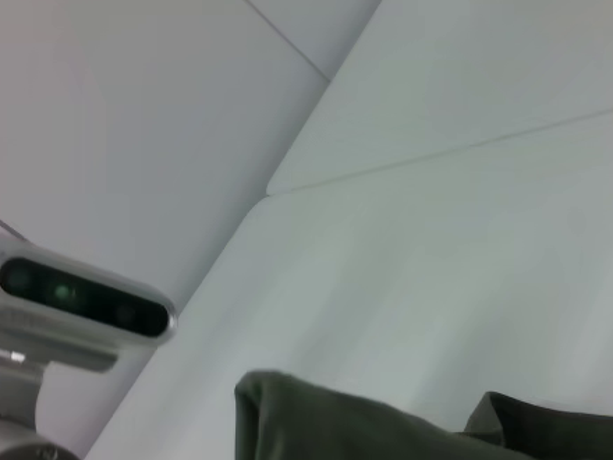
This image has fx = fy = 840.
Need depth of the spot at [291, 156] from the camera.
Approx. 1.023 meters.
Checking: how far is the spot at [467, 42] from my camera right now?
Approx. 0.830 meters.
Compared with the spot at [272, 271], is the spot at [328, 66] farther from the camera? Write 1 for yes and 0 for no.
1
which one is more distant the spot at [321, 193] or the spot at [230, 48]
The spot at [230, 48].
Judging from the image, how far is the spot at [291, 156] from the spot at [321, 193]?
Approx. 0.159 meters.
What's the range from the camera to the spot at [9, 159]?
Approx. 0.911 meters.
